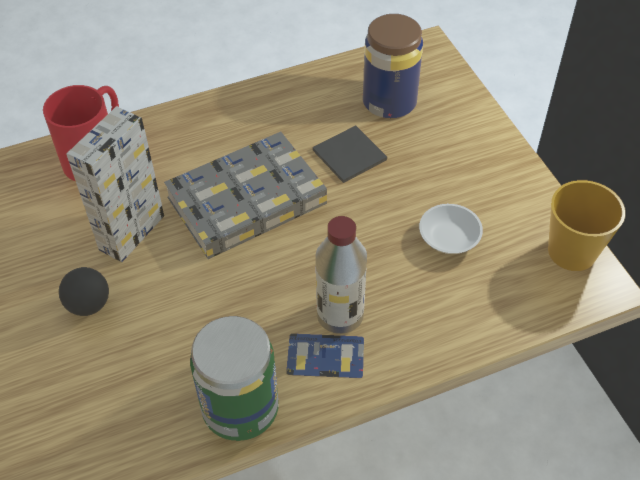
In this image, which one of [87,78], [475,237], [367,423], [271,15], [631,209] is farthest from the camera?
[271,15]

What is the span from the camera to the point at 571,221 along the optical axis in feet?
3.65

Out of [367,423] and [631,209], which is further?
[367,423]

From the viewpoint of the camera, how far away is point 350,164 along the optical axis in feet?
3.92

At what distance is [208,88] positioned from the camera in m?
2.35

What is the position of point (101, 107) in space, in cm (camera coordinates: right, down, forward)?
(-27.3, -16.5, 112.6)

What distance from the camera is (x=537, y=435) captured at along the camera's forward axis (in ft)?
5.73

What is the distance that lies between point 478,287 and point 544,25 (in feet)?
5.29

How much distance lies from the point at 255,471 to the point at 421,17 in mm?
1395

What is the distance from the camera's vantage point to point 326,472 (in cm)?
170.4

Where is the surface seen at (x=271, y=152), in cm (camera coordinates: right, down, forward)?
(-6.3, -11.4, 117.6)

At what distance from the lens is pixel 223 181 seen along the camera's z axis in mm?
1146

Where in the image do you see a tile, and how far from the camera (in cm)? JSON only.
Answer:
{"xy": [349, 153], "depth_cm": 120.6}

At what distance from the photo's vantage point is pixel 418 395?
39.55 inches

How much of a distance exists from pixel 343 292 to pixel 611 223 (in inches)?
13.42

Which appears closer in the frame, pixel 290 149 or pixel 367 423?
pixel 290 149

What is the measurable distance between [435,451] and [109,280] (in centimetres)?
87.2

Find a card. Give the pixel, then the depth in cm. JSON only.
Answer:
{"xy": [325, 355], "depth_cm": 102.4}

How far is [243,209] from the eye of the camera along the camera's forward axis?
1.12 metres
